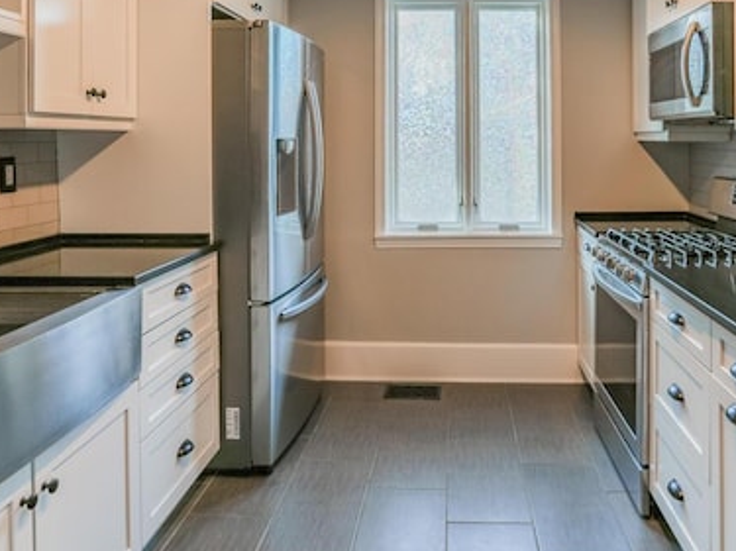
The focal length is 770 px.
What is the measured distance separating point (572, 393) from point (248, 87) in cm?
236

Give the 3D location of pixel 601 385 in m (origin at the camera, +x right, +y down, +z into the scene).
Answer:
(1.05, 0.49, 3.41)

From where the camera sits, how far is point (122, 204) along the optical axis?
10.2 ft

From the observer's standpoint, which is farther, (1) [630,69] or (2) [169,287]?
(1) [630,69]

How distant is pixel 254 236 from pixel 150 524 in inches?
44.1

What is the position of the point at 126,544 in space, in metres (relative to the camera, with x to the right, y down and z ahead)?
(-0.69, 0.77, 2.31)

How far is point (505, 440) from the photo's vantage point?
11.4ft

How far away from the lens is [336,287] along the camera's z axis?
4.36 meters

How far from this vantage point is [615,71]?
4.10m

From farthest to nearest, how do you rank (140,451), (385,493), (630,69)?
(630,69)
(385,493)
(140,451)

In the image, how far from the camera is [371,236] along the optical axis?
4.30 m

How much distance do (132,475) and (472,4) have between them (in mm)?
3060

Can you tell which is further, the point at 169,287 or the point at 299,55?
the point at 299,55

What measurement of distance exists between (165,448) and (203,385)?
39 cm

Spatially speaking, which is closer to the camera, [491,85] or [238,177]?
[238,177]

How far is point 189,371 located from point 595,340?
72.6 inches

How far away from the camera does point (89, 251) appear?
2933mm

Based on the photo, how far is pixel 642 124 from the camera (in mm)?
3880

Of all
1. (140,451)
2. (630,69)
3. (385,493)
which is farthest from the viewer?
(630,69)

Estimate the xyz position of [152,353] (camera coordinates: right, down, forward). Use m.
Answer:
(-0.69, 0.25, 2.52)

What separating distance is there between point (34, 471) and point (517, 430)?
2355 mm

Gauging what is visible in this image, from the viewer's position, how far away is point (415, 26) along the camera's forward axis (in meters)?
4.23

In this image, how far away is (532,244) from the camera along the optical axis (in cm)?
423
